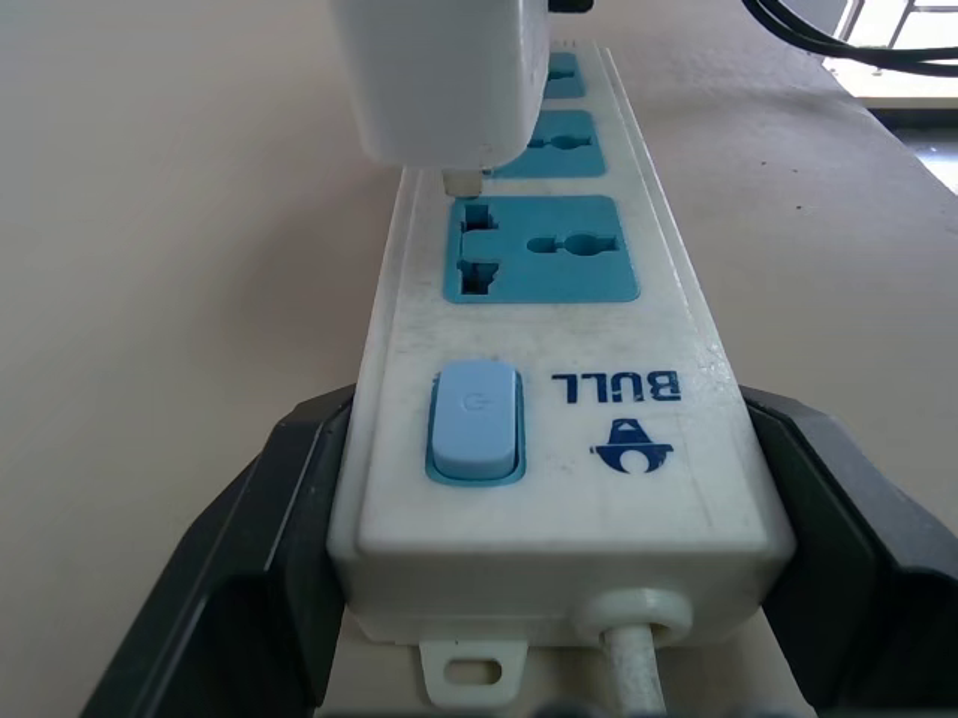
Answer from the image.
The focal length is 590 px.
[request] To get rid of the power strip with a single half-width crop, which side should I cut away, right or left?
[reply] right
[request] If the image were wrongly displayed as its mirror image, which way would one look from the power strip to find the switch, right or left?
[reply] right
